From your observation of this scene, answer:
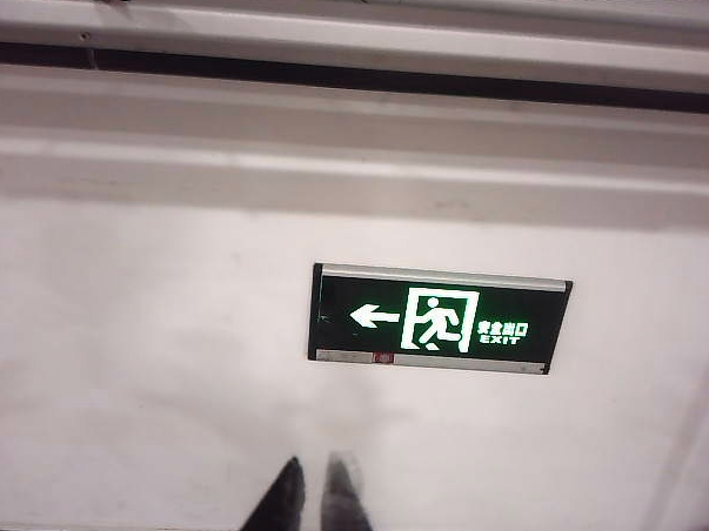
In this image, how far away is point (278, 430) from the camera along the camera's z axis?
70.2 cm

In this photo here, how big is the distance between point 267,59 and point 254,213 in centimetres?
25.3

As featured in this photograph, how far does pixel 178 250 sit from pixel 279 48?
323mm

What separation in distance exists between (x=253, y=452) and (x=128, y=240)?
1.087ft

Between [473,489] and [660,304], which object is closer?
[660,304]

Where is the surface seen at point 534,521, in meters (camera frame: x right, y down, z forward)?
(0.292, 0.415, 0.869)

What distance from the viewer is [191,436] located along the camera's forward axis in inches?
26.96

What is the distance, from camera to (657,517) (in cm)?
89.1

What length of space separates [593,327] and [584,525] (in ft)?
1.398

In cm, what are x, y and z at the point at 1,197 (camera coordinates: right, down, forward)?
(-34.0, -6.5, 52.1)

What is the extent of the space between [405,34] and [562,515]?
0.844 m

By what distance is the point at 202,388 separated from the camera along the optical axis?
65.2 centimetres

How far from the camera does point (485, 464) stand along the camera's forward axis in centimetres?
79.0

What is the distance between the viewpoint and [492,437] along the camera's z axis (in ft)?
2.503

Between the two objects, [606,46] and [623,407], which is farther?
[623,407]

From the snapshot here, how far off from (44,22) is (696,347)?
2.502ft

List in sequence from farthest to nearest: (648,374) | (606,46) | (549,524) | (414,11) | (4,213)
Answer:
1. (549,524)
2. (648,374)
3. (4,213)
4. (414,11)
5. (606,46)

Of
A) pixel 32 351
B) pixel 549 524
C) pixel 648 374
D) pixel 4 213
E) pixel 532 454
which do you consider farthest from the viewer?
pixel 549 524

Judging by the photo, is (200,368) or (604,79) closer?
(604,79)

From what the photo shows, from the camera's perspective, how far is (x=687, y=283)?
0.634m

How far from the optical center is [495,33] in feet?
0.952

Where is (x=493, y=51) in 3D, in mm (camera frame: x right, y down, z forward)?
(76, -117, 292)

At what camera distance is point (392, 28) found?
28.5 centimetres
